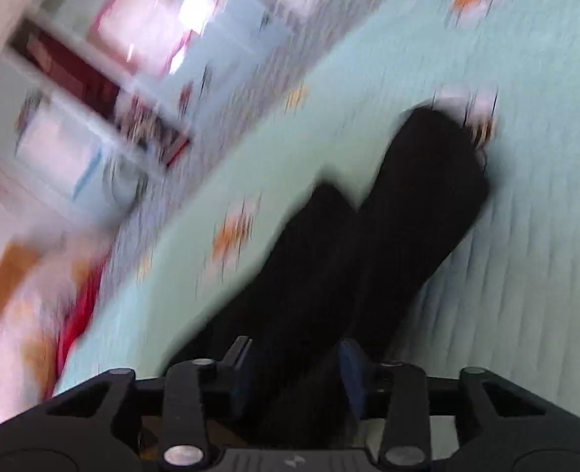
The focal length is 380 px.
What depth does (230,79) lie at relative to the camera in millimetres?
2298

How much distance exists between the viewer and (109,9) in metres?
1.907

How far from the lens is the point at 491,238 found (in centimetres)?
20.5

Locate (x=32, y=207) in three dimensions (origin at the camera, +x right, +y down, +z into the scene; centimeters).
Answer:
(-187.2, -23.3, 226.9)

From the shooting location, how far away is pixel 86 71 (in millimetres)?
2127

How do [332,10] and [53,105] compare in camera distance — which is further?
[53,105]

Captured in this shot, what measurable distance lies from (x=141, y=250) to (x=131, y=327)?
0.409 meters

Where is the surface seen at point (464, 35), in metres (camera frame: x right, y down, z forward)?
(0.205, -0.242, 0.369)

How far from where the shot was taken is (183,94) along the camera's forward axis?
2.302m

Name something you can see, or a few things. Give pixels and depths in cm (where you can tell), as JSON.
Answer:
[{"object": "bedspread", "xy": [574, 179], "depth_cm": 18.0}, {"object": "trouser legs", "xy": [402, 220]}]

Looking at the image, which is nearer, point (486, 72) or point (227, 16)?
point (486, 72)

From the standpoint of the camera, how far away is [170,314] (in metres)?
0.566

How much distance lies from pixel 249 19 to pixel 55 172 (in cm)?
174.4

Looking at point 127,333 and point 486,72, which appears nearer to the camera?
point 486,72

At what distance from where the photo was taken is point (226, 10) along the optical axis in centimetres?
207.7

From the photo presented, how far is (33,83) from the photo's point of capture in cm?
202.0

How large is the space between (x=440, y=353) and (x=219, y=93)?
95.64 inches

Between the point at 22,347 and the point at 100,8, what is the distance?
2072 millimetres
